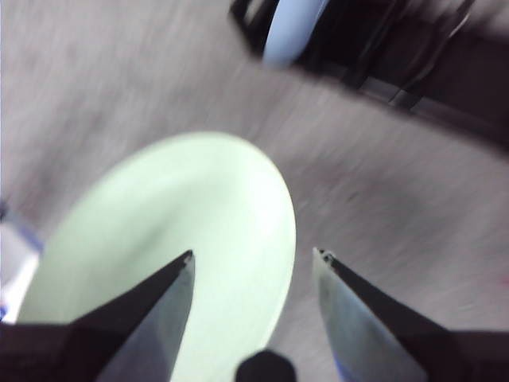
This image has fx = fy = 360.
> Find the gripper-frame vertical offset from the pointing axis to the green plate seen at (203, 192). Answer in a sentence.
For the arm to point straight at the green plate seen at (203, 192), its up/down shift in the gripper frame is 4.4 cm down.
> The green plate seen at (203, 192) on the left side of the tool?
yes
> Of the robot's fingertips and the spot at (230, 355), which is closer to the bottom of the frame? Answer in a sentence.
The spot at (230, 355) is nearer the bottom of the frame than the robot's fingertips.
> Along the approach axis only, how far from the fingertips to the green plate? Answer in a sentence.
The green plate lies ahead of the gripper tips, along the gripper axis, by 17.8 cm.
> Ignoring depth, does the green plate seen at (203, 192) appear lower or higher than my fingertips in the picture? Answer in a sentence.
In the picture, the green plate seen at (203, 192) appears higher than the fingertips.
